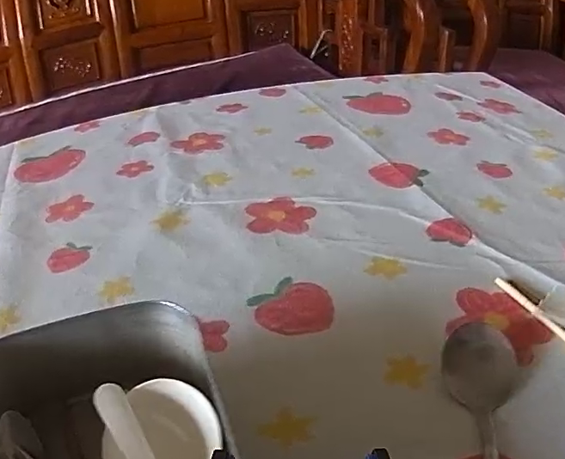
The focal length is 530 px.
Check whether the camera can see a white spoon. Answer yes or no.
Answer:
yes
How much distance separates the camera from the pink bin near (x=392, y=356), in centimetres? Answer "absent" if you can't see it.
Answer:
absent
